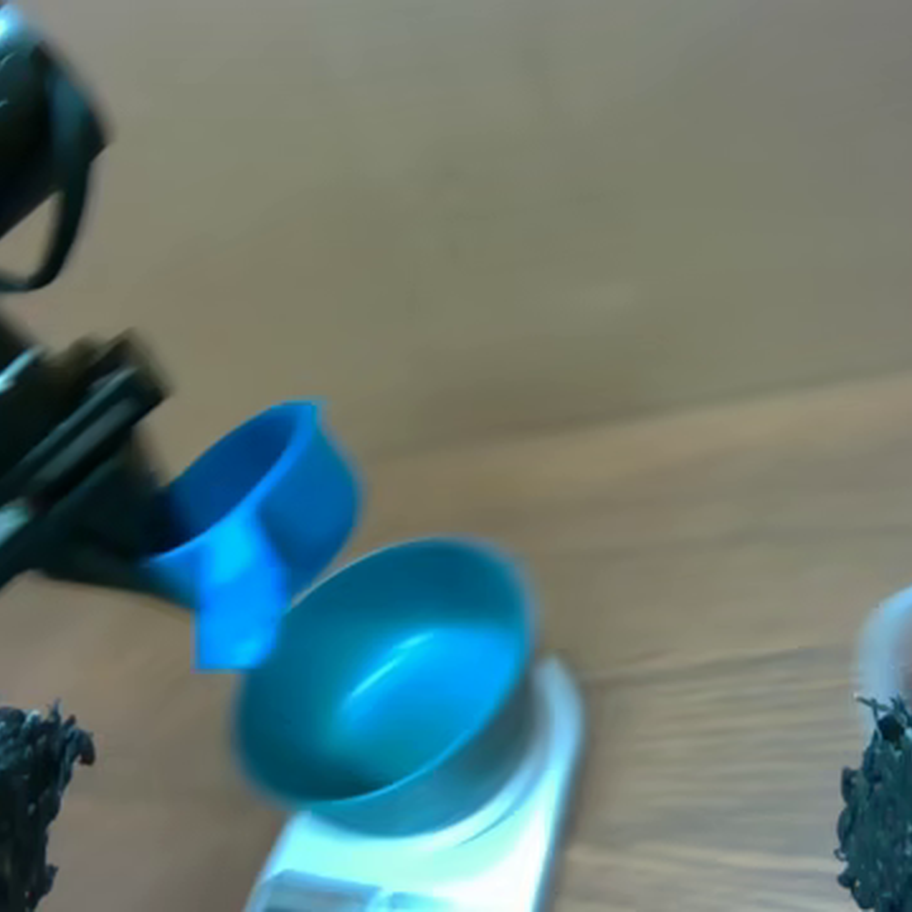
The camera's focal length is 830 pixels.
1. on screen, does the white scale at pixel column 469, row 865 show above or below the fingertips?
below
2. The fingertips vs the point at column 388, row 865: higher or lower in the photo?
higher
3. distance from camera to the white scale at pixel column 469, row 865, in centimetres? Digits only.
39.2
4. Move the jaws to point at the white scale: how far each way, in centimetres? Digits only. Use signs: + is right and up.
+0.0, -27.2
